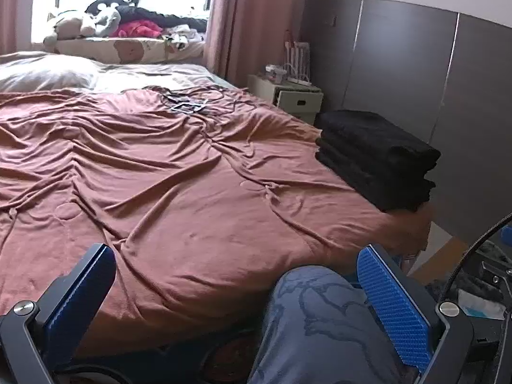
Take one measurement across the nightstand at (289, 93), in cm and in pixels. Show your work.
Physical size ≈ 53.1 cm
Opposite edges: (252, 75), (320, 109)
Size in the image = sqrt((320 - 252)^2 + (109 - 75)^2) = 76 px
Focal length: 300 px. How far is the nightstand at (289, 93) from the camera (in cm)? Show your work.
Distance = focal length * physical size / size in the image = 300 * 53.1 / 76 = 209.6 cm
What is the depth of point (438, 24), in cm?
116.9
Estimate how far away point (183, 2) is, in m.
2.438
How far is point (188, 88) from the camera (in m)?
1.254
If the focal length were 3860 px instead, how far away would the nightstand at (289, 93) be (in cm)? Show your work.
Distance = focal length * physical size / size in the image = 3860 * 53.1 / 76 = 2696.9 cm
